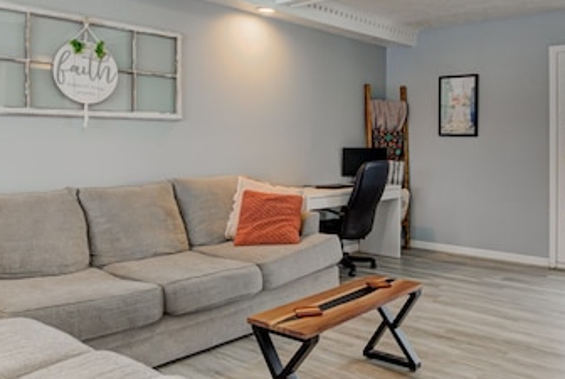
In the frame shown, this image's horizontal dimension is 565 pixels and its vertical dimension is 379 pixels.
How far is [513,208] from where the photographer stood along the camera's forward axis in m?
5.27

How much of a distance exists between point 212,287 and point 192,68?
188cm

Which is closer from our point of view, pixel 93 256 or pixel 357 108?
pixel 93 256

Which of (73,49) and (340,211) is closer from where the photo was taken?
(73,49)

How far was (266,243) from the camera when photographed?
390 centimetres

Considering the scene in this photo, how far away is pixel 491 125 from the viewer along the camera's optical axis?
17.7ft

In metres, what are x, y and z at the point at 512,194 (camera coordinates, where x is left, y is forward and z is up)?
(-2.22, 5.27, -0.05)

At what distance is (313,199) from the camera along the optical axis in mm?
4602

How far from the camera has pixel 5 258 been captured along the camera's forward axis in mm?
3019

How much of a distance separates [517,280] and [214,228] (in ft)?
8.39

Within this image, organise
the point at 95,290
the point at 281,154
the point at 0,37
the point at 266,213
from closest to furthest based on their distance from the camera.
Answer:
the point at 95,290 < the point at 0,37 < the point at 266,213 < the point at 281,154

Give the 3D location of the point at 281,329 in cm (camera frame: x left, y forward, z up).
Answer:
(0, 226, -55)

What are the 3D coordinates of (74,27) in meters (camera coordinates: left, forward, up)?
(1.30, 3.62, 1.02)

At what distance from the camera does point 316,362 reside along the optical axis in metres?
3.01

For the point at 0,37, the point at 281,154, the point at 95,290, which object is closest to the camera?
the point at 95,290

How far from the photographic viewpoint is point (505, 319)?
363cm

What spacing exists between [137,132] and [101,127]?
10.1 inches

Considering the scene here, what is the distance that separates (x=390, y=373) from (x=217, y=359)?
93cm

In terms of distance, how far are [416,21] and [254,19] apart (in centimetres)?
178

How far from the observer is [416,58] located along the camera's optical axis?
235 inches

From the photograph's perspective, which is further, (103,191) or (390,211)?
(390,211)

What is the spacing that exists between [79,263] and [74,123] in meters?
0.95

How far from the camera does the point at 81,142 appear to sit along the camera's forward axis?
3.74 meters
